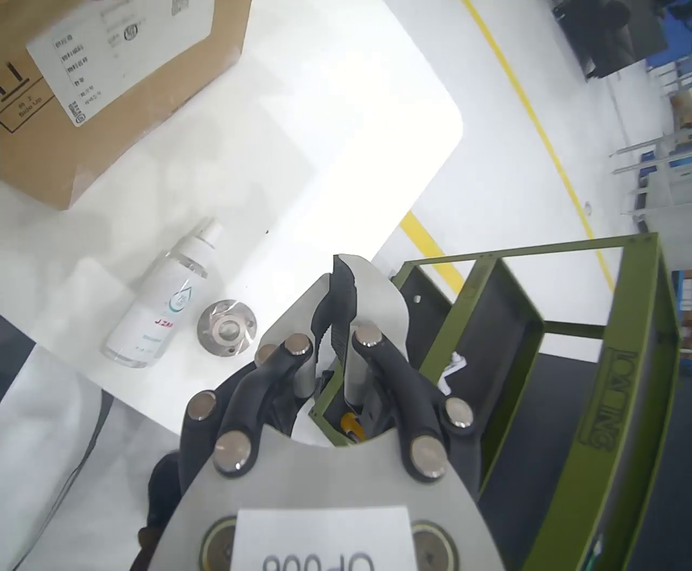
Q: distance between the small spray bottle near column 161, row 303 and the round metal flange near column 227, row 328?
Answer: 6.3 cm.
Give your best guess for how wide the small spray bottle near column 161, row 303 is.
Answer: 4.0 cm.
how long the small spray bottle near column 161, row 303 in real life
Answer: 14.1 cm.
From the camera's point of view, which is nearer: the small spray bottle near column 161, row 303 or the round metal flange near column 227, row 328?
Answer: The small spray bottle.
